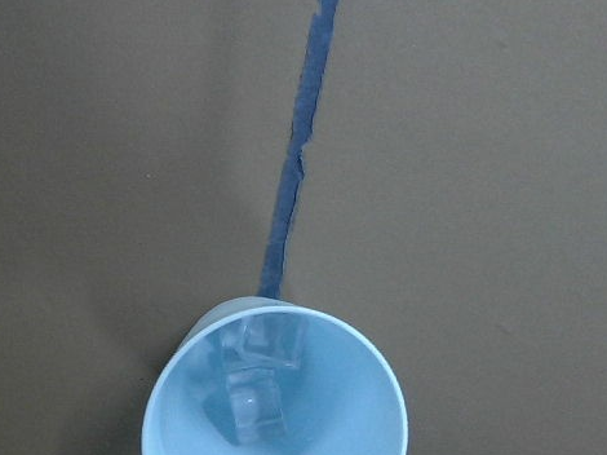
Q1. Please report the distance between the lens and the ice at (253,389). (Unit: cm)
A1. 24.9 cm

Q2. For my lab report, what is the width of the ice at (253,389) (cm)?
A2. 2.0 cm

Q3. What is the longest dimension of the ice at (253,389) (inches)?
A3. 1.1 in

